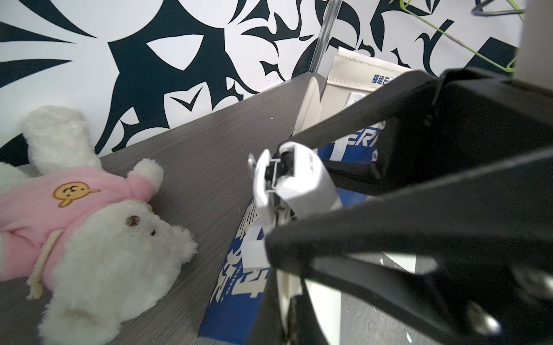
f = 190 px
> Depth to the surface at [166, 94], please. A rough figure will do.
16 inches
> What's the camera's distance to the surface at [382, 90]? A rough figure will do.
4 inches
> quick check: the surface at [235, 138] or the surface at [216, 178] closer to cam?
The surface at [216, 178]
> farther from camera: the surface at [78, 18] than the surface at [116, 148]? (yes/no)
No
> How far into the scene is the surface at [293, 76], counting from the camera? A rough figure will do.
31 inches
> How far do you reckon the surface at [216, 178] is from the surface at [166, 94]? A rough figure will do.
8 inches
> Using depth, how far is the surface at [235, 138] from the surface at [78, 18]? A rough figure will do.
12 inches
